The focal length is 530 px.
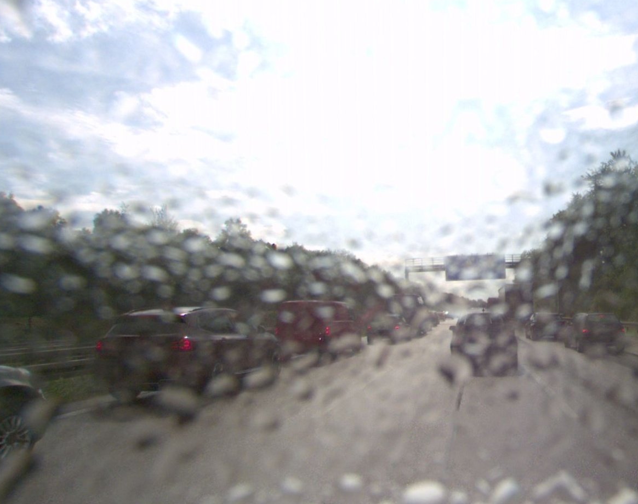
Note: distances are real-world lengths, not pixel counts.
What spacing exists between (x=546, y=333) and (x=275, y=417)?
751 inches

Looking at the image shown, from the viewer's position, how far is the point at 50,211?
90.3m

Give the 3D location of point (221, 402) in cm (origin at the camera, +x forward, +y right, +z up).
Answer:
(992, -158, -262)

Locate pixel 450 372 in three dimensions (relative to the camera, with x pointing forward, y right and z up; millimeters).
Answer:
(12595, 3225, -2899)

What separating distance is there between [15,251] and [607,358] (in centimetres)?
7443

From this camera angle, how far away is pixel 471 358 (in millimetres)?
12694

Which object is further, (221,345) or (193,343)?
(221,345)

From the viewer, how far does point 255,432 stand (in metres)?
7.18

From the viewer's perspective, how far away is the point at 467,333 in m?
12.8

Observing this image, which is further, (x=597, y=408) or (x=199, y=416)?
(x=199, y=416)

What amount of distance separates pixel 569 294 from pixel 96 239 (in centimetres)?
6981

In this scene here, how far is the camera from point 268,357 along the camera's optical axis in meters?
12.7

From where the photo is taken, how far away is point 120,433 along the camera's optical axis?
7646mm

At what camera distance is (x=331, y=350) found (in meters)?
17.1

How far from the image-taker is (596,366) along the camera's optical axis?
12327 mm

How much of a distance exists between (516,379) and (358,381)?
3.50 metres

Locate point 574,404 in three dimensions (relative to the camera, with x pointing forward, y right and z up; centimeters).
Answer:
(740, 392, -231)

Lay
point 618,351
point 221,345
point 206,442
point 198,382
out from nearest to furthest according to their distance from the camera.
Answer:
point 206,442 < point 198,382 < point 221,345 < point 618,351

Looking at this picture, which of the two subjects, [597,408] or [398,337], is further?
[398,337]

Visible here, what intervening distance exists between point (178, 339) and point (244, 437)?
10.8 feet

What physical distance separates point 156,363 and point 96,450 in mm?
3090

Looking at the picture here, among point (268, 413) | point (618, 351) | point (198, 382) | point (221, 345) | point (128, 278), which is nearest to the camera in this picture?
point (268, 413)

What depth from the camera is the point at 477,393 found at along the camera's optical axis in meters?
9.13
